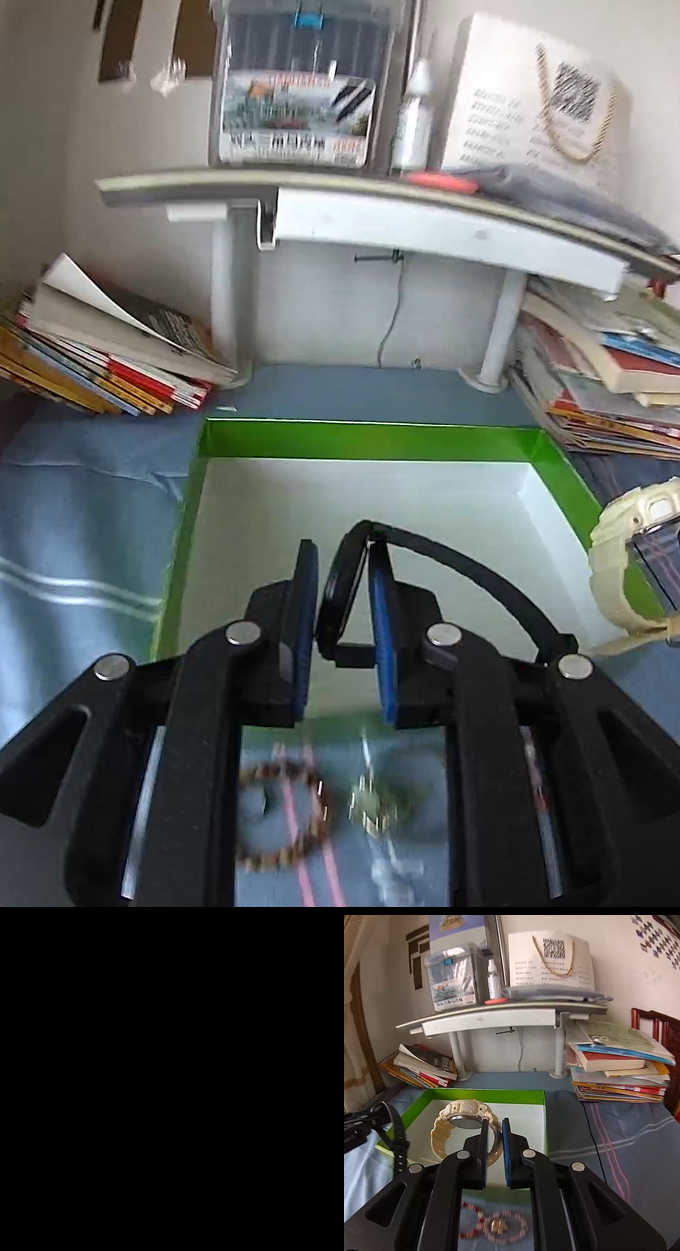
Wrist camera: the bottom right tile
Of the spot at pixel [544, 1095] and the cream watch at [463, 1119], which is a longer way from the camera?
The more distant is the spot at pixel [544, 1095].
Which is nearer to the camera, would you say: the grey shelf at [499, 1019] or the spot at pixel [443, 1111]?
The closer one is the spot at pixel [443, 1111].
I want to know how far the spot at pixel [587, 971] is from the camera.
32.3 cm from the camera.
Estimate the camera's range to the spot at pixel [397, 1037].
Its depth is about 54.4 cm.
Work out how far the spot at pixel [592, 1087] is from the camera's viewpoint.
The depth is 38.7 cm.
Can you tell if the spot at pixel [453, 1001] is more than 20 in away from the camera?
No.
